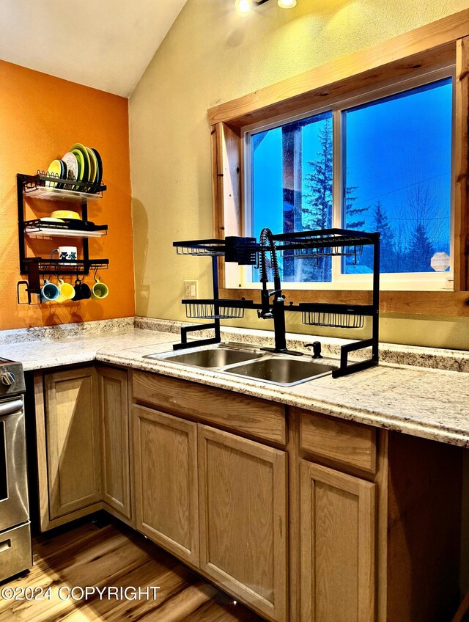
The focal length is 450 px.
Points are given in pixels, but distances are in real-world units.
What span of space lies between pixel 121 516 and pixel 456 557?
138cm

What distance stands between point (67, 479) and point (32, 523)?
0.84 ft

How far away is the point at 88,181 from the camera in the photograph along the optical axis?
2.46 meters

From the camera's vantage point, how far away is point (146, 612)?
1.61 meters

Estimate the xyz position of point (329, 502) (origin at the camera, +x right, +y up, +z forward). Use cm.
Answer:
(26, -52, 123)

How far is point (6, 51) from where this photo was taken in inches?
89.4

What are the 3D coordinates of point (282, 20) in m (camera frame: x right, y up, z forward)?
(0.21, 1.29, 2.00)

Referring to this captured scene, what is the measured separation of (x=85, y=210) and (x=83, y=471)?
1.44 m

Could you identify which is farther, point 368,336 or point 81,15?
point 81,15

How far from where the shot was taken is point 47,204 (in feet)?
8.17

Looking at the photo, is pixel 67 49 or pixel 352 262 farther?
pixel 67 49

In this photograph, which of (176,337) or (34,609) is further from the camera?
(176,337)

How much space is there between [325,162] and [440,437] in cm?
143

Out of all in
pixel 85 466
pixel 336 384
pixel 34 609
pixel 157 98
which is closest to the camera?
pixel 336 384

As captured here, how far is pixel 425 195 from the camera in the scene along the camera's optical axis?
174 centimetres

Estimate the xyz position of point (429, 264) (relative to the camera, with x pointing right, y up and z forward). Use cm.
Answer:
(75, 18, 173)

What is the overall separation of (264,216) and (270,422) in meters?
1.27

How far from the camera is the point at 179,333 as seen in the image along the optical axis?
8.43 ft

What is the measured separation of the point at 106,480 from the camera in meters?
2.14

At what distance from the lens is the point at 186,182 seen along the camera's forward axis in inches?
99.3

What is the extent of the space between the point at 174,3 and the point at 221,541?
262 cm

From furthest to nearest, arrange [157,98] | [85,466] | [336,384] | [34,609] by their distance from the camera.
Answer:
[157,98] → [85,466] → [34,609] → [336,384]

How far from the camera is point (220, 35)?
7.52 feet
